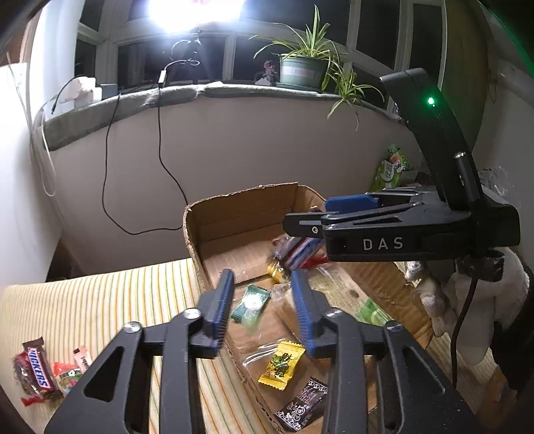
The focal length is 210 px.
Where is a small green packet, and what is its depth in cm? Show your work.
Pixel: (250, 303)
Edges: (240, 300), (262, 311)
Apparent size = √((262 - 240)² + (311 - 300)²) = 25 px
Actual size ≈ 2.5 cm
Distance from the camera = focal length · actual size / apparent size = 210 · 2.5 / 25 = 21.0 cm
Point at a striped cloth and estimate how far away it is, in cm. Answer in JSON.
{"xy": [100, 300], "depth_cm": 17.4}
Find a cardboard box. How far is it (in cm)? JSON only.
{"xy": [233, 214], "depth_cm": 26.8}
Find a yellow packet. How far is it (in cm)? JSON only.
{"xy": [282, 365], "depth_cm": 14.1}
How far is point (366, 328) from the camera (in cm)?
6.5
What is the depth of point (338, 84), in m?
0.38
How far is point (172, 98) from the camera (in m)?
0.36
